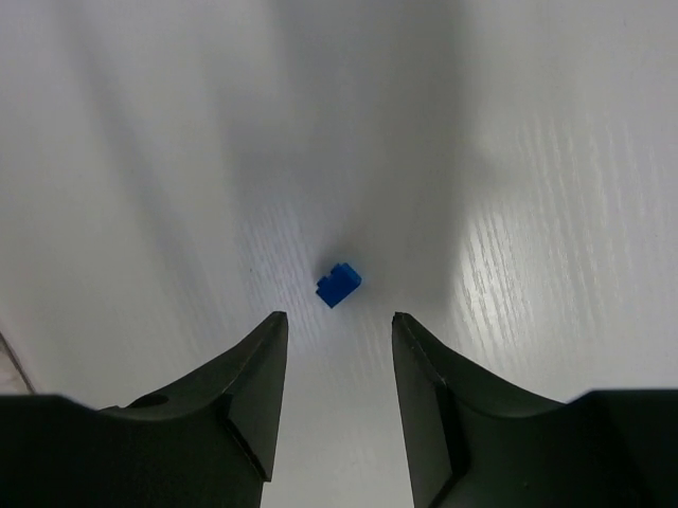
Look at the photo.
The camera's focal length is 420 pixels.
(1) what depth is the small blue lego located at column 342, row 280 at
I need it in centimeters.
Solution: 16.2 cm.
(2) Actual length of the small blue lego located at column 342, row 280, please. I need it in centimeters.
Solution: 1.8 cm.
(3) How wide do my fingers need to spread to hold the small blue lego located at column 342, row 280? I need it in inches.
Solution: 0.4 in.
